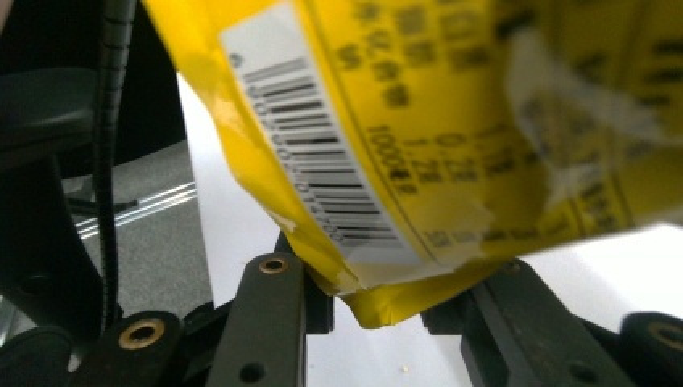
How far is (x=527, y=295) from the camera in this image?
0.060m

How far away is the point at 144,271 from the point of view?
0.996m

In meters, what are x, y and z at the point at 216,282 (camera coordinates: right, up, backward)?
(-0.065, -0.047, -0.183)

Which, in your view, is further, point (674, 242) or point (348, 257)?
point (674, 242)

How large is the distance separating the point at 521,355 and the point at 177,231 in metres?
1.164

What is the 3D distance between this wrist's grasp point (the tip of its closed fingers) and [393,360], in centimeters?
7.4

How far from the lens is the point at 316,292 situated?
77mm

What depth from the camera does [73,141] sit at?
0.196 metres

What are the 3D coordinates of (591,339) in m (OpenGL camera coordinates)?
(0.037, -0.022, -0.051)

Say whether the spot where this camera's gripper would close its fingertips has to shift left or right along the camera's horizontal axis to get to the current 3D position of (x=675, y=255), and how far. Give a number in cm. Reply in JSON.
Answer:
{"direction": "right", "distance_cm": 14.4}

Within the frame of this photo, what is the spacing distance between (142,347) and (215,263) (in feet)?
0.472

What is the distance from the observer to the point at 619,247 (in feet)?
0.544

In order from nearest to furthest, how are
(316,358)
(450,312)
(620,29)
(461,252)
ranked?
(620,29), (461,252), (450,312), (316,358)

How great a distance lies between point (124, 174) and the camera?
4.230 ft

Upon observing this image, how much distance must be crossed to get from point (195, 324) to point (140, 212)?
1268 mm

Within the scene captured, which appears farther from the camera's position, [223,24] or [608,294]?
[608,294]

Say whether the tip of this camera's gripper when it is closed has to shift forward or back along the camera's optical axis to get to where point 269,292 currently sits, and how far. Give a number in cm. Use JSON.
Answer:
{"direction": "back", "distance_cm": 4.9}

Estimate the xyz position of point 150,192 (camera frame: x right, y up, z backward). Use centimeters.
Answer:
(-66.1, 0.1, -121.2)

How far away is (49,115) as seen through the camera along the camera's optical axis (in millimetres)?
191

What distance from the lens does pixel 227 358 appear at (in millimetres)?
50

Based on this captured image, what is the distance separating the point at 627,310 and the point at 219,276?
0.620ft

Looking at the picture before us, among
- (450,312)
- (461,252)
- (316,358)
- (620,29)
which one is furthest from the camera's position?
(316,358)

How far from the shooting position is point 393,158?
0.043m

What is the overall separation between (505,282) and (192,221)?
1.152 m

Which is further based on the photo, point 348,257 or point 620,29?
point 348,257

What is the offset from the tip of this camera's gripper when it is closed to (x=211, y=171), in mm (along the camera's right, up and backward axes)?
(-98, 21, -130)

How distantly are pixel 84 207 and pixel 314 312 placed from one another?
131.4 cm
